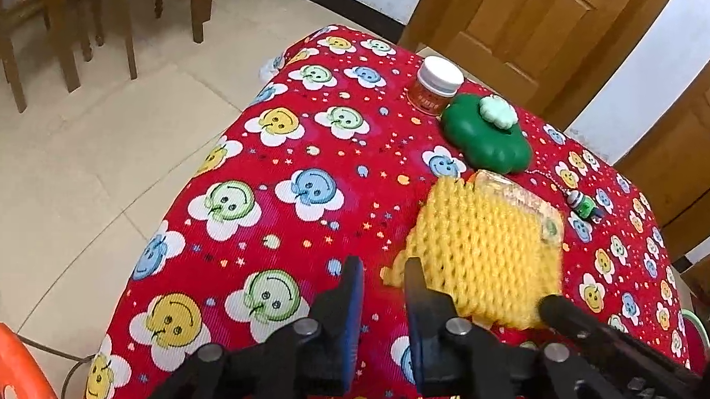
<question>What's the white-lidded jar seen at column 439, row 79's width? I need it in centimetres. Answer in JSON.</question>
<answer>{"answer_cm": 3.8}</answer>
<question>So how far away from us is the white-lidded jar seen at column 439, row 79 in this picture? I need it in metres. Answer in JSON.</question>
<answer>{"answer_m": 0.260}</answer>
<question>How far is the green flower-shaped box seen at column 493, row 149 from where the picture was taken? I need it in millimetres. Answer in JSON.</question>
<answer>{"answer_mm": 257}</answer>
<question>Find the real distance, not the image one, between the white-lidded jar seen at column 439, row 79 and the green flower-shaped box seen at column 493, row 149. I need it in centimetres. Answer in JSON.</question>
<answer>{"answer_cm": 7.6}</answer>
